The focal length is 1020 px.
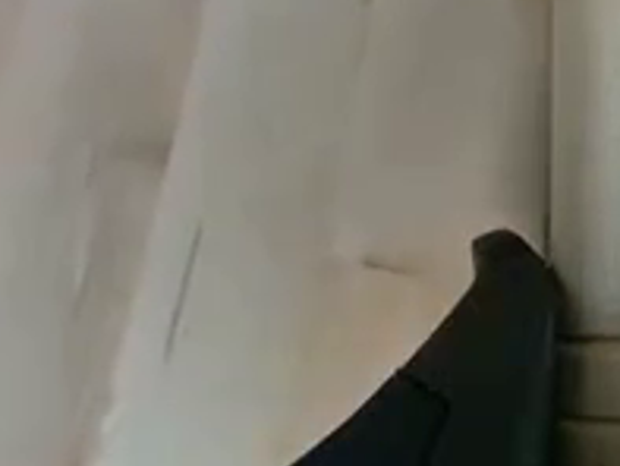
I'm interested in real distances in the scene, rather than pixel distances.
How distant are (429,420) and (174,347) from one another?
0.213 meters

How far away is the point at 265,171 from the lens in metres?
0.292

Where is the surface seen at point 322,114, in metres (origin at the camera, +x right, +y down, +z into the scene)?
(0.004, -0.034, 0.300)

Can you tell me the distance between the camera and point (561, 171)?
0.098 meters

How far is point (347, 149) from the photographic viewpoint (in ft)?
0.983

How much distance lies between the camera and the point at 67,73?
283 mm

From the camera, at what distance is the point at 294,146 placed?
29.6 cm

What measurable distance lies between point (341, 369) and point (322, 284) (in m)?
0.023

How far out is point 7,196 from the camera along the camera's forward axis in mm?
274

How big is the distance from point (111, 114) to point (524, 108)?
122 mm

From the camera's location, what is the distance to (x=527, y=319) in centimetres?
8.3

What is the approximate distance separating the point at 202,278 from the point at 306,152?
45 millimetres

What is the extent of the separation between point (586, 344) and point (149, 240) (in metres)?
0.198

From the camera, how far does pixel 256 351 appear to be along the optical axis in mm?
283

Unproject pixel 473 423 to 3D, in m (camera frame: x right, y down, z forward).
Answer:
(0.011, 0.012, 0.068)

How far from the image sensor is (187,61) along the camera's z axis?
0.292m

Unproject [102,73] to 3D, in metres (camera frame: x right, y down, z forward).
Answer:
(-0.053, -0.042, 0.286)

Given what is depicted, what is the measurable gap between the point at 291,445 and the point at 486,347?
0.208 metres
